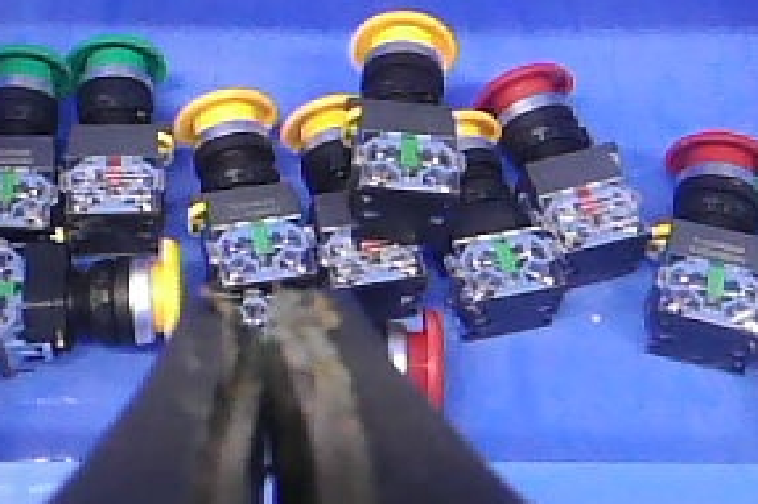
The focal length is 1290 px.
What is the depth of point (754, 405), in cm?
42.5
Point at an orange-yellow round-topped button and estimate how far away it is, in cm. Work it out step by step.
Location: (402, 25)
Edge pixels: (352, 38), (455, 41)
Apparent span = sqrt((455 - 352)^2 + (41 - 38)^2) = 103 px
Actual span ≈ 3.7 cm
Distance = focal length * actual span / apparent span = 1290 * 3.7 / 103 = 46.3 cm
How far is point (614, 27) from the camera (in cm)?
53.3
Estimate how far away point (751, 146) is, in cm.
45.3
